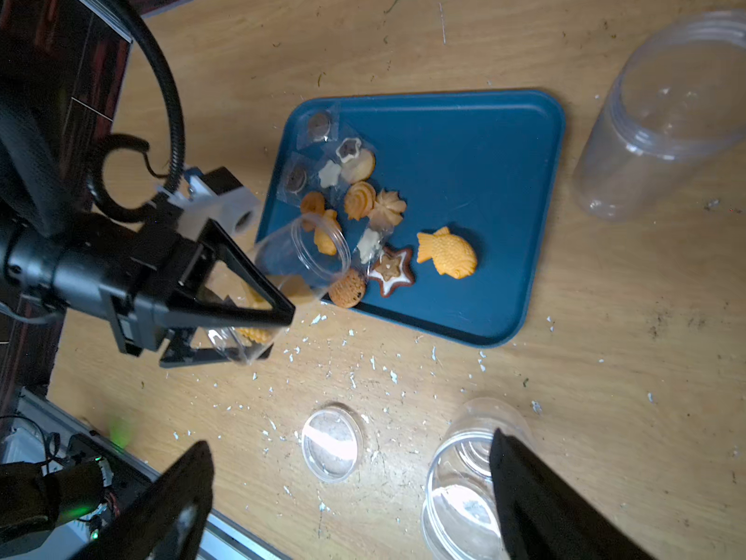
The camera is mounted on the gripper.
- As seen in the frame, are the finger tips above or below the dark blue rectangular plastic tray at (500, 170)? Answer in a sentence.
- The finger tips appear below the dark blue rectangular plastic tray at (500, 170) in the frame.
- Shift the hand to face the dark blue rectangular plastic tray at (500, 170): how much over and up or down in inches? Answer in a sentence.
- Pointing the fingers straight at the dark blue rectangular plastic tray at (500, 170) calls for a shift of 5.5 inches right and 1.6 inches up.
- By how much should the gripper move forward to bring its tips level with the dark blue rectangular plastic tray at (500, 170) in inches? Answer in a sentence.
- Moving straight along its axis, the tool tip reaches the level of the dark blue rectangular plastic tray at (500, 170) after 9.5 inches.
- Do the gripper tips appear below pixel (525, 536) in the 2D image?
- No.
